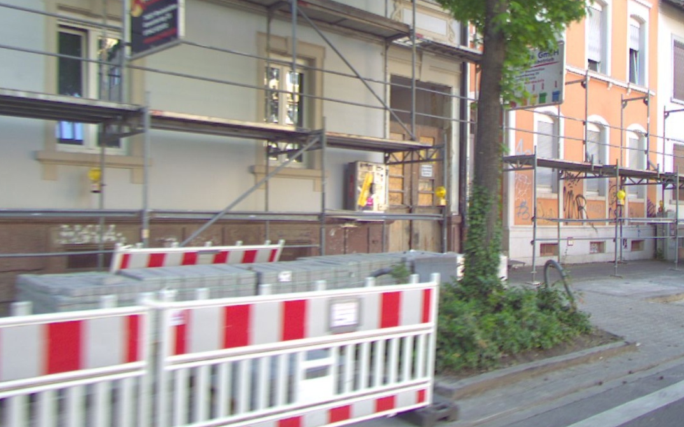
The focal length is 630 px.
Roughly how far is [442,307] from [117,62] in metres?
5.92

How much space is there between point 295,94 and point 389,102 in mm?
3183

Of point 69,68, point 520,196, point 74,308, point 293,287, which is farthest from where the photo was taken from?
point 520,196

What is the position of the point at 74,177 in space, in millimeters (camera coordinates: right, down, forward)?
(-3615, -473, 8650)

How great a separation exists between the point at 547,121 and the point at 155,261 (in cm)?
1178

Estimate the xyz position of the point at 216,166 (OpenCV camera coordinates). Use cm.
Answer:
(-196, -71, 997)

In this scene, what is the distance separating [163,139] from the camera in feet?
30.9

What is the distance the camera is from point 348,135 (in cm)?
981

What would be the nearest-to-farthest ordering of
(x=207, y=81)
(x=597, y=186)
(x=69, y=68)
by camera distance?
(x=69, y=68) → (x=207, y=81) → (x=597, y=186)

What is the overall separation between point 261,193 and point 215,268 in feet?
12.4

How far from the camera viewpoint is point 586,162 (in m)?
14.3

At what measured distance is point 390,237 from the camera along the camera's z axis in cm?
1267

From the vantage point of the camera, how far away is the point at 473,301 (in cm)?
668

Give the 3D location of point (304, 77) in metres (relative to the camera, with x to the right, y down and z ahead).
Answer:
(-0.67, -2.33, 11.28)

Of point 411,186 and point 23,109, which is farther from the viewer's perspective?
point 411,186

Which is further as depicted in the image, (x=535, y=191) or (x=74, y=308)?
(x=535, y=191)

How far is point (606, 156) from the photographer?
17391mm

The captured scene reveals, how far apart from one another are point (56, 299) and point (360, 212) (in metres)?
5.07

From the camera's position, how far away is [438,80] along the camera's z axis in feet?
43.0

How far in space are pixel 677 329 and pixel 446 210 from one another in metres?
3.80

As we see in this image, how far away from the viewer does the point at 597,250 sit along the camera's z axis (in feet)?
55.2

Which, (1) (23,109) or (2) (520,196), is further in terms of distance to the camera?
(2) (520,196)

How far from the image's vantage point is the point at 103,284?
5389mm
